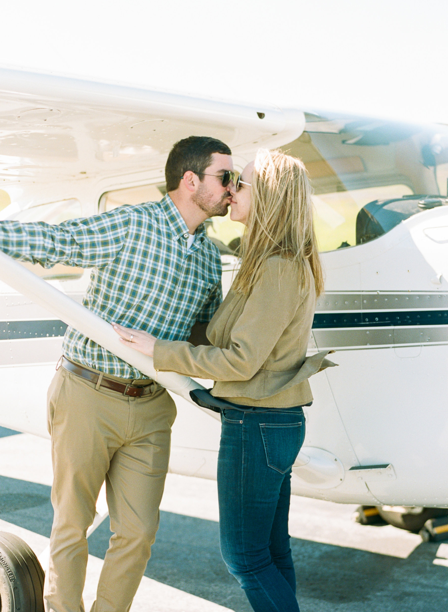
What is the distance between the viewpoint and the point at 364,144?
133 inches

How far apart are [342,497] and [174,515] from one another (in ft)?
7.79

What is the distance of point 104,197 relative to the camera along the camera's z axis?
393 cm

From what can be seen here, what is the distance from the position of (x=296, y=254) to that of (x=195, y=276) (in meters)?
0.51

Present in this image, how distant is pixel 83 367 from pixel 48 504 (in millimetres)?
3010

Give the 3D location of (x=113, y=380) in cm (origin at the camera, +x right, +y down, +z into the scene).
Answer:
(-40, 27, 286)

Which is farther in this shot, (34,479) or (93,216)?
(34,479)

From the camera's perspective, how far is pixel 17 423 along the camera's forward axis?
4.25 m

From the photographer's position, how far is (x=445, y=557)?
4.65m

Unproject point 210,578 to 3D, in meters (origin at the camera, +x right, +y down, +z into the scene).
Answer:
(-0.07, 1.47, 4.22)

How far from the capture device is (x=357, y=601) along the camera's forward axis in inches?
155

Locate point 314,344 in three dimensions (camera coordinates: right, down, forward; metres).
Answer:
(0.36, 0.16, 3.18)

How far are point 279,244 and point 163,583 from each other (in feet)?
7.71

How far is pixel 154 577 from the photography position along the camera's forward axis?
421 centimetres

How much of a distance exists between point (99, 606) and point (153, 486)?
1.69 ft

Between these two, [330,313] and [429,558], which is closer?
[330,313]

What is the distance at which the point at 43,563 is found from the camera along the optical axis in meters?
3.21

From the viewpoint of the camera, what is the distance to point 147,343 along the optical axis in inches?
104

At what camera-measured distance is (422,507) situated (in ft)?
10.9

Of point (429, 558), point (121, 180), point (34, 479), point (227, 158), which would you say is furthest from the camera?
point (34, 479)

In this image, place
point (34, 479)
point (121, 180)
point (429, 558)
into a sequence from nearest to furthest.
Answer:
point (121, 180) → point (429, 558) → point (34, 479)

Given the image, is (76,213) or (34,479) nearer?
(76,213)

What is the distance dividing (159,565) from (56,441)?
181 cm
